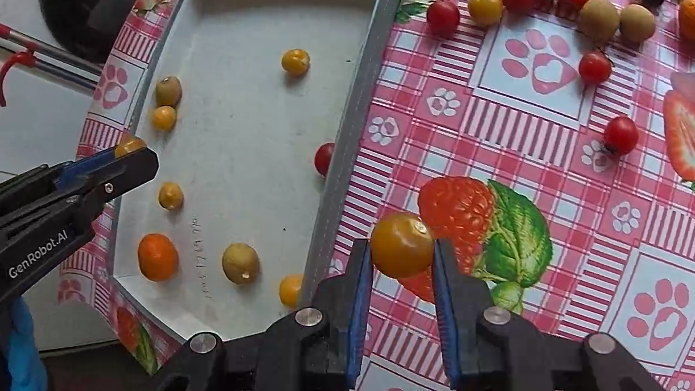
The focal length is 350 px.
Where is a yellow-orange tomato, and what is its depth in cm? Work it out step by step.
Location: (401, 237)
Edges: (401, 212), (401, 278)
Apparent size = 278 - 212 = 66 px
True size: about 2.2 cm
Distance = focal length * true size / apparent size = 350 * 2.2 / 66 = 11.7 cm
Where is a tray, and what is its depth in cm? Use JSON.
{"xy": [252, 126], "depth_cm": 24.3}
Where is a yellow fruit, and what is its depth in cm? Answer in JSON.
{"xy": [290, 288], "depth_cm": 19.7}
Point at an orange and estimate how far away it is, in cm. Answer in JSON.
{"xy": [157, 255], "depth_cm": 21.9}
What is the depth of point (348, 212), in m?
0.218
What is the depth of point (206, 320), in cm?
22.8
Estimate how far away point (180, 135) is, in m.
0.264
